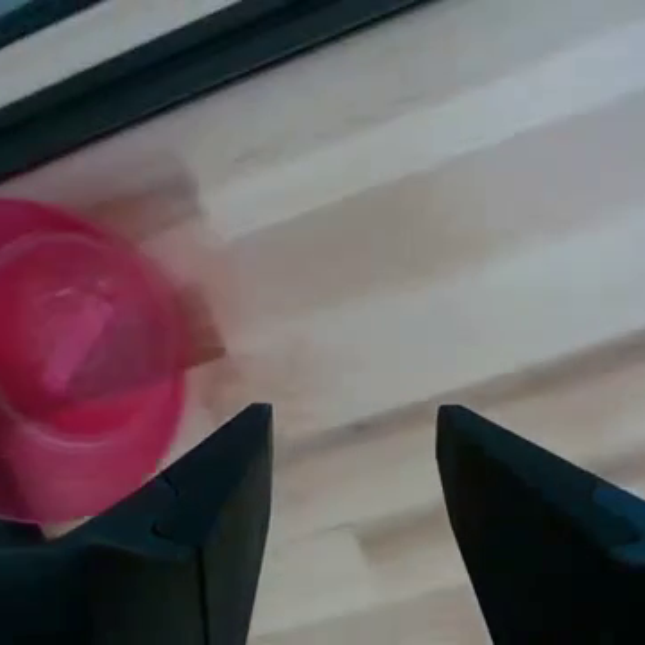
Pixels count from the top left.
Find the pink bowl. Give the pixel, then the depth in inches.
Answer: 27,359, 9.5 in
